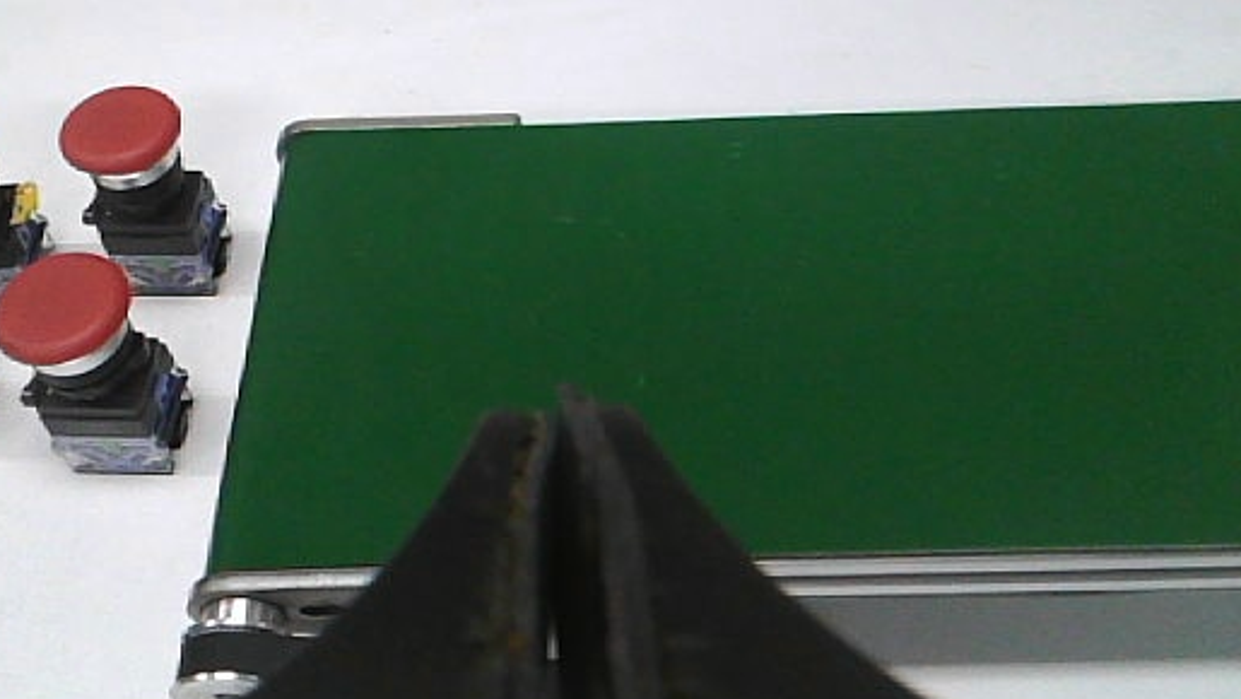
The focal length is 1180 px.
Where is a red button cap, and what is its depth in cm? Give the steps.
Position in the image: (121, 133)
Edges: (61, 131), (179, 131)
Apparent size = 179 − 61 = 118 px
Actual size ≈ 3.7 cm
Depth = focal length × actual size ÷ apparent size = 1180 × 3.7 ÷ 118 = 37.0 cm
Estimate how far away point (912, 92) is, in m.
0.486
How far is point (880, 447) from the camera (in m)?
0.304
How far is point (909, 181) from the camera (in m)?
0.362
